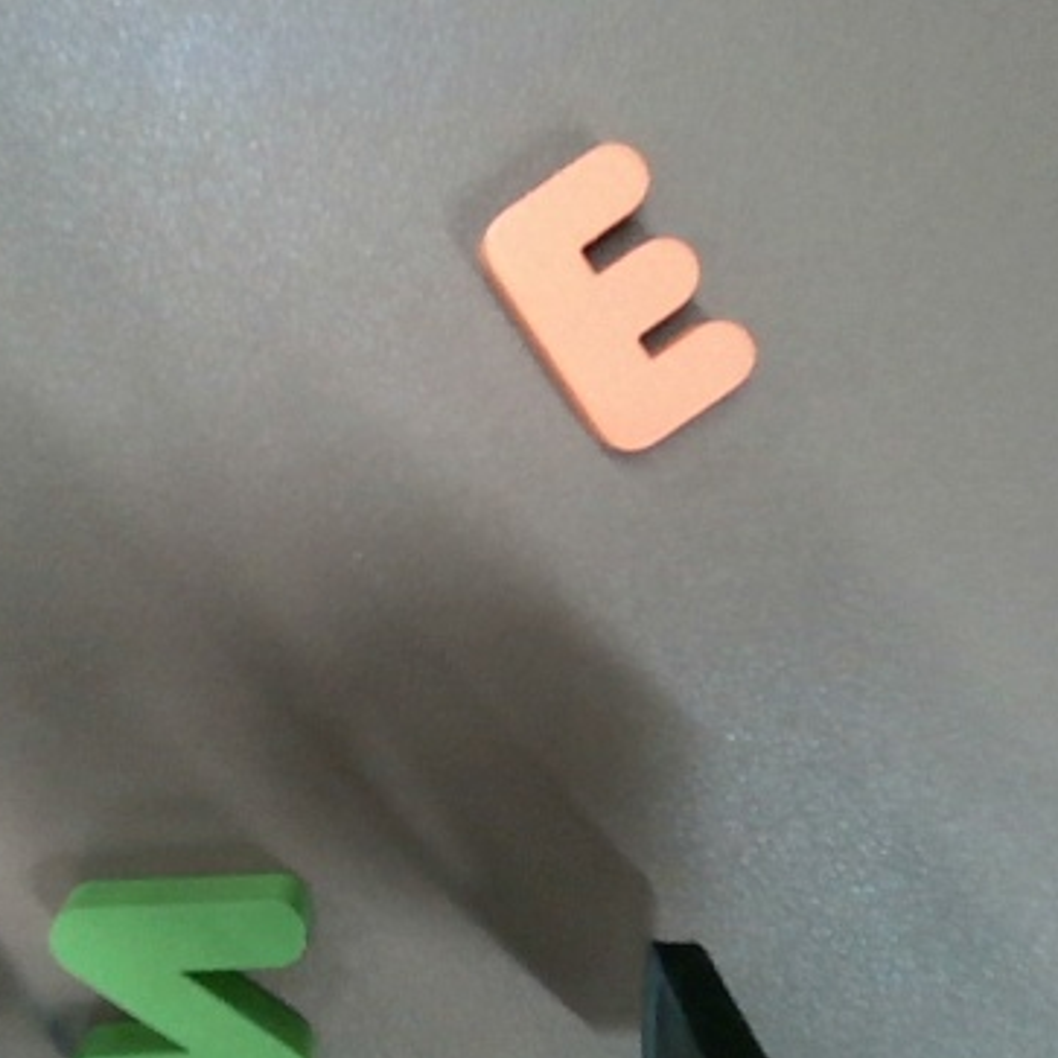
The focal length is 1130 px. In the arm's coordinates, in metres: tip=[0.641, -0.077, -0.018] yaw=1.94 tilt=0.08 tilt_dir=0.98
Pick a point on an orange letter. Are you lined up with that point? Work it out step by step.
Orange letter: pixel (587, 319)
Spot straight below the gripper: (314, 993)
Offset right in the picture ≈ 0.034 m
Offset up in the picture ≈ 0.094 m
Picture right, in the arm's axes = (cos(yaw), sin(yaw)) = (cos(1.94), sin(1.94)) = (-0.361, 0.933)
Picture up, in the arm's axes = (-sin(yaw), cos(yaw)) = (-0.933, -0.361)
Move = offset right × picture right + offset up × picture up = 0.034 × (-0.361, 0.933) + 0.094 × (-0.933, -0.361) = (-0.100, -0.002) m
Goal = tip + move = (0.641, -0.077) + (-0.100, -0.002) = (0.541, -0.079) m
Distance to move = √((-0.100)² + (-0.002)²) = 0.100 m
Lined up (within 0.02 m)? 0.100 ≥ 0.02, so no
